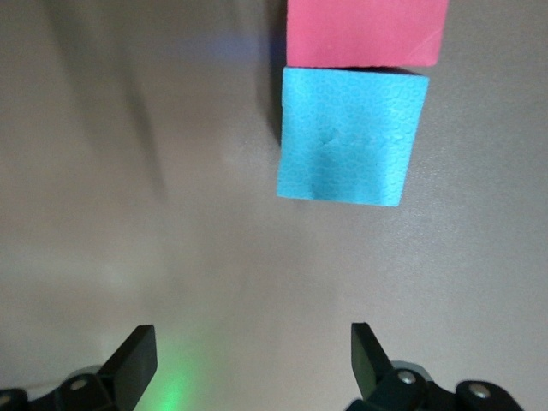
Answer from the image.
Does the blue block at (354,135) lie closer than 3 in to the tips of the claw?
No

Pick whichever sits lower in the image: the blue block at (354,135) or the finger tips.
The finger tips

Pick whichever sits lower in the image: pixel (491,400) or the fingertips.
Pixel (491,400)

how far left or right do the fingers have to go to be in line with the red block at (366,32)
Right by 45 mm

